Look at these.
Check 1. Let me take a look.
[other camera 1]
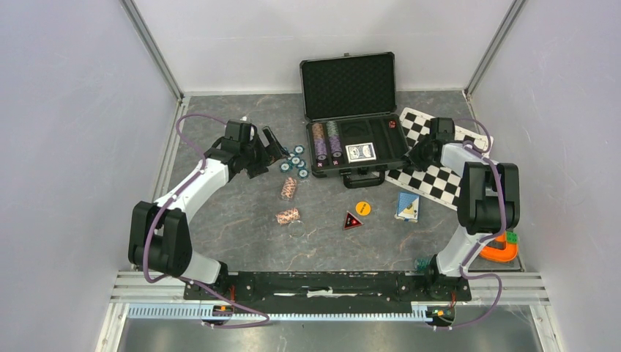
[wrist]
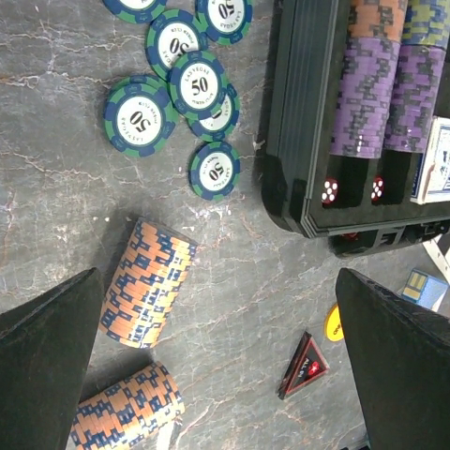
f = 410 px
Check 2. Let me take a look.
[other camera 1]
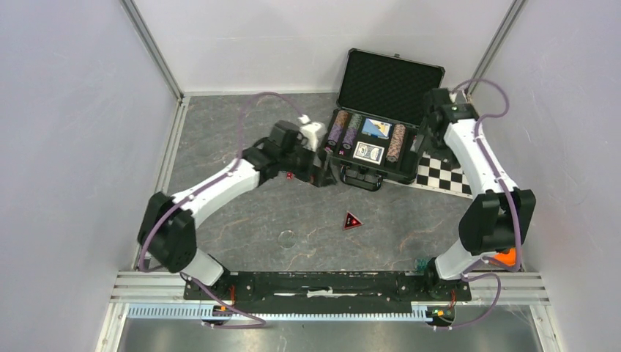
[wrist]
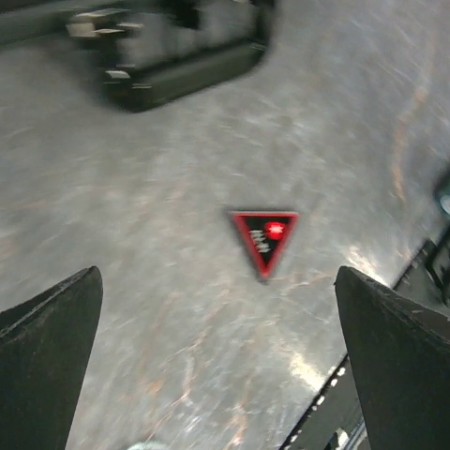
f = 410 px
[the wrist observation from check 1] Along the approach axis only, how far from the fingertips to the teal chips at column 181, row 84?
around 13.2 centimetres

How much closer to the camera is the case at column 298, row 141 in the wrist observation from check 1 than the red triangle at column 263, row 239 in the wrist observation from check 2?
7.4 centimetres

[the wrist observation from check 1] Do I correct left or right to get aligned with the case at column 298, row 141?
right

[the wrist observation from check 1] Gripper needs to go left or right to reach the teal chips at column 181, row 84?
left

